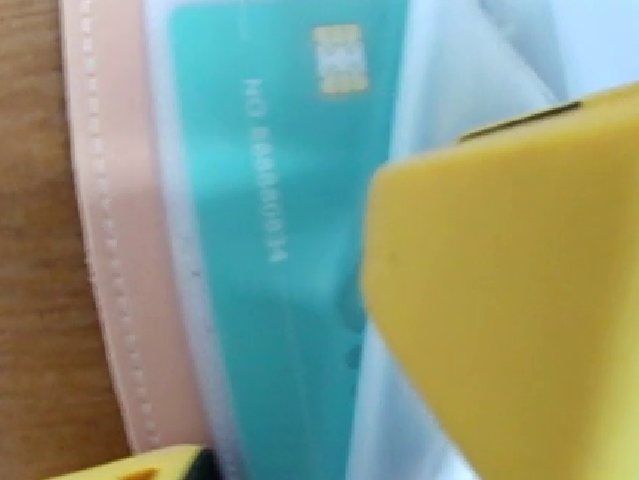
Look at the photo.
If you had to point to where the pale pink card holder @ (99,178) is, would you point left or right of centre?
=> Left.
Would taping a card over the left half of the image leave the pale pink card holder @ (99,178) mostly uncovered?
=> No.
